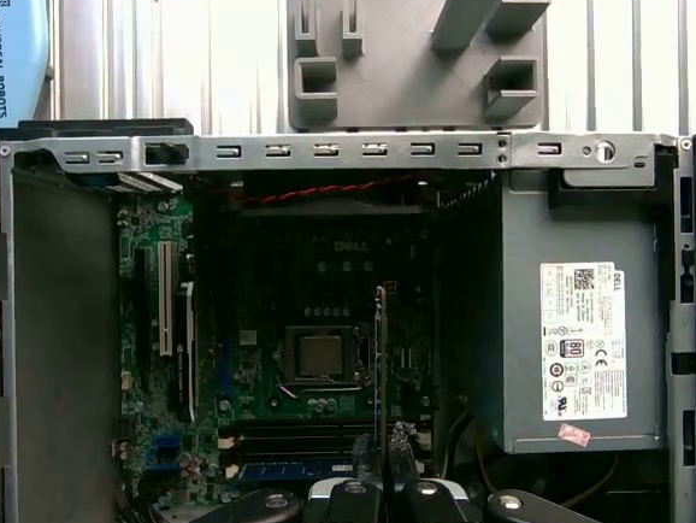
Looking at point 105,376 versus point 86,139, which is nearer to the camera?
point 86,139

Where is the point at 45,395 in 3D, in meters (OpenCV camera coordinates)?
(-0.181, 0.080, 0.282)

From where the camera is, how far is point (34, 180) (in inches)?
10.93

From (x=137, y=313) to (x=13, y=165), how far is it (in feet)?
0.552

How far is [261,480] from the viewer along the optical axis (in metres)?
0.347

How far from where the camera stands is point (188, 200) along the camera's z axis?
0.372m

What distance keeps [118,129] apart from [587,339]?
0.836 ft

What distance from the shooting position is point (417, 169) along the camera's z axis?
223 millimetres

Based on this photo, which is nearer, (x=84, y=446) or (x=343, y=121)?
(x=84, y=446)

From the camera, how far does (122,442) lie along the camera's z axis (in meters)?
0.358

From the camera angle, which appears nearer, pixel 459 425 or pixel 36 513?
pixel 36 513

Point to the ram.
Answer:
[381, 358]

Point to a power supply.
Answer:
(582, 335)

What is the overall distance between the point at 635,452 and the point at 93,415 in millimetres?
344

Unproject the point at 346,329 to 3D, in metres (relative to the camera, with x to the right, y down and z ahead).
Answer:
(-0.001, 0.052, 0.368)

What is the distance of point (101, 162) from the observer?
0.706 feet

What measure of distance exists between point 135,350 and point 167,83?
0.698ft

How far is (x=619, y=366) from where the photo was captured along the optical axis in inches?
9.17

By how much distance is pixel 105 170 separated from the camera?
215 mm
